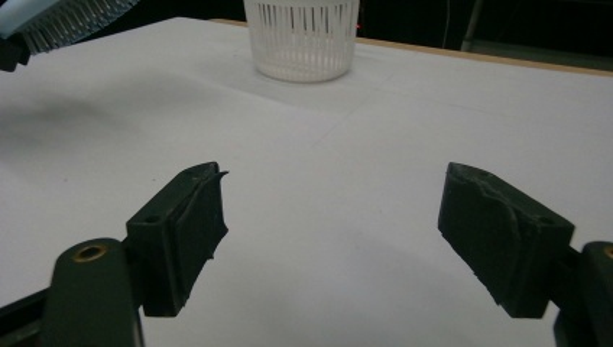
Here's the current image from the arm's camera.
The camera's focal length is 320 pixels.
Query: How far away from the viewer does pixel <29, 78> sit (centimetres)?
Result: about 39.7 centimetres
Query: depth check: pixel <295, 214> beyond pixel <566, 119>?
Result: nope
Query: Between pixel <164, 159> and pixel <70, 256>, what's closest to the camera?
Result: pixel <70, 256>
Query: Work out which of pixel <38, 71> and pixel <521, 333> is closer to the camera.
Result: pixel <521, 333>
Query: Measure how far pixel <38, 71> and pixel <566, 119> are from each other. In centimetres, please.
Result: about 61.7 centimetres
